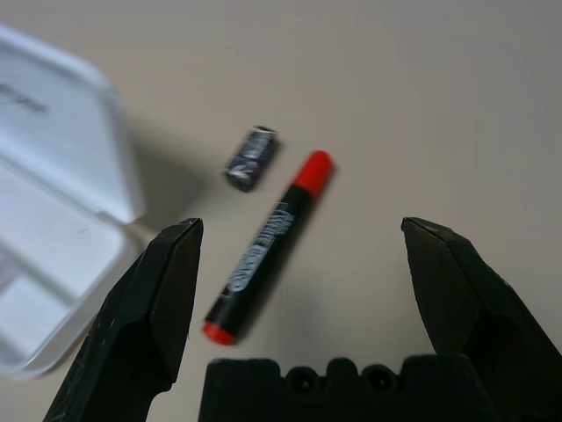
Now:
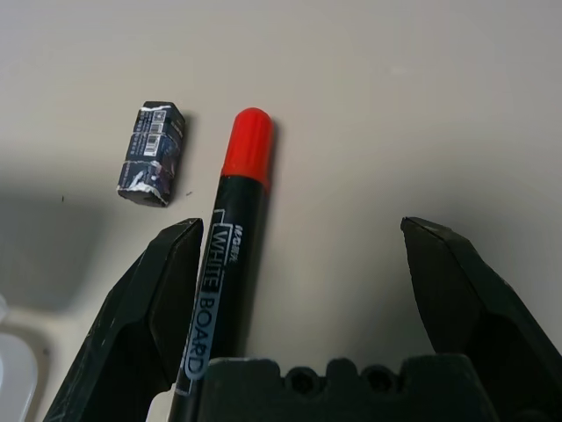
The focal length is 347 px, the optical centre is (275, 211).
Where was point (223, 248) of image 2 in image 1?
[278, 224]
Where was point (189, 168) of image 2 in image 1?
[269, 174]
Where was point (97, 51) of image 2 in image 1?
[234, 84]
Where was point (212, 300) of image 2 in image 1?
[261, 250]
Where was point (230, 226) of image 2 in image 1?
[288, 213]
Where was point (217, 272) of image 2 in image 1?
[269, 236]
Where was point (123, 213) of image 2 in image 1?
[218, 187]
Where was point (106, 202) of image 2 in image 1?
[209, 178]
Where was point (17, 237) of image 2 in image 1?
[147, 180]
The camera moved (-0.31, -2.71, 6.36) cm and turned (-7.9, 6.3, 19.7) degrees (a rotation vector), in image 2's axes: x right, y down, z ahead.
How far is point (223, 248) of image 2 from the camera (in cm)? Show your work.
In image 1: (278, 224)
Lens distortion: small
Without the rotation = (278, 224) rotated by (7.9, -6.3, -19.7) degrees = (236, 182)
Parallax in y = 182 − 248 = -66 px
Pixels from centre = 182 − 211 = -29 px
Depth = (focal length × move down − pixels from centre × move ahead) / parallax = (347 × (-2.71) − (-29) × 6.36) / (-66) = (-940.37 − (-184.44)) / (-66) = -755.93 / (-66) = 11.5 cm
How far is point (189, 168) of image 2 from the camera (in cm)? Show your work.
In image 1: (269, 174)
Lens distortion: small
Without the rotation = (269, 174) rotated by (7.9, -6.3, -19.7) degrees = (210, 136)
Parallax in y = 136 − 168 = -32 px
Pixels from centre = 136 − 211 = -75 px
Depth = (focal length × move down − pixels from centre × move ahead) / parallax = (347 × (-2.71) − (-75) × 6.36) / (-32) = (-940.37 − (-477)) / (-32) = -463.37 / (-32) = 14.5 cm
